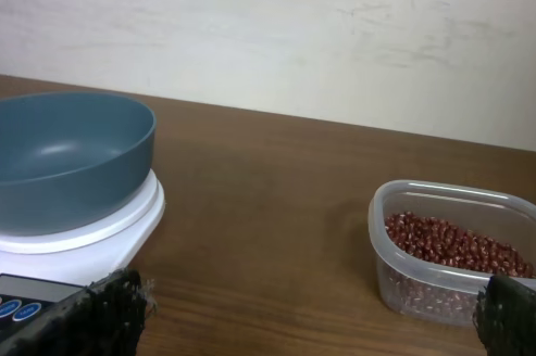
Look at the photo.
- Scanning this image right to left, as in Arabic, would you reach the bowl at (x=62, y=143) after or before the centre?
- after
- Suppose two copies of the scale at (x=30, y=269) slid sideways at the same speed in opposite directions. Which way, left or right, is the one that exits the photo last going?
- right
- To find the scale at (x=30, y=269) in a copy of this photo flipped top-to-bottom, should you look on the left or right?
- left
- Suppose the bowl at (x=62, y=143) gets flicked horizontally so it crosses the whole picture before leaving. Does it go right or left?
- right
